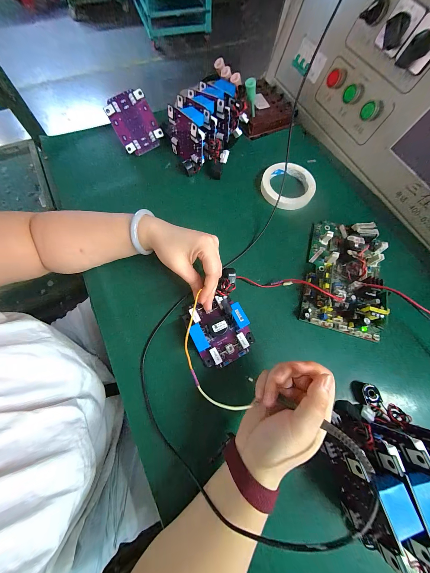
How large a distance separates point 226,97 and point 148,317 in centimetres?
43.2

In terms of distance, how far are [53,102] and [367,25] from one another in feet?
8.014

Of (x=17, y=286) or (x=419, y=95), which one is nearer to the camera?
(x=419, y=95)

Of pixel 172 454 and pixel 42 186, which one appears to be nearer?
pixel 172 454

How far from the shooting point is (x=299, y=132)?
0.490 m

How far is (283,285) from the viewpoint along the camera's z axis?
0.343m

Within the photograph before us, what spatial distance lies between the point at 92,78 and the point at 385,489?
295.4cm

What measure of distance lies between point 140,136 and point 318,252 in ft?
1.368

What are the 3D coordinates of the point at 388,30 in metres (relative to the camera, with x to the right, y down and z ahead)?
(0.260, -0.383, 0.310)

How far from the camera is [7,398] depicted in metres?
0.210

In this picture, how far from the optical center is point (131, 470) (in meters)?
0.387

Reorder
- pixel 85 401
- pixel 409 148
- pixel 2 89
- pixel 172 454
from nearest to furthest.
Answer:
pixel 172 454
pixel 85 401
pixel 409 148
pixel 2 89

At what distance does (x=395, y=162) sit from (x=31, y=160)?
1.046 m

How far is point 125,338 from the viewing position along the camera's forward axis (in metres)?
0.309

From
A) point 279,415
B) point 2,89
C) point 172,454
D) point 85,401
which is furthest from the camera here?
point 2,89

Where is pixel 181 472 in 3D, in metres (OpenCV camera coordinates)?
(-0.039, 0.218, 0.243)

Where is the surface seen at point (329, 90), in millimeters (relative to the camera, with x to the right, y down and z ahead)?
(225, -386, 408)

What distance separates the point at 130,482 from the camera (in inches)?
14.86

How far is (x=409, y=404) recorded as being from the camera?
31.5 centimetres

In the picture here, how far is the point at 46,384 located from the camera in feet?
0.818

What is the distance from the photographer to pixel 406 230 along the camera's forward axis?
37.3 cm

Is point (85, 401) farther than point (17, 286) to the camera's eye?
No

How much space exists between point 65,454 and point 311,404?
0.863ft
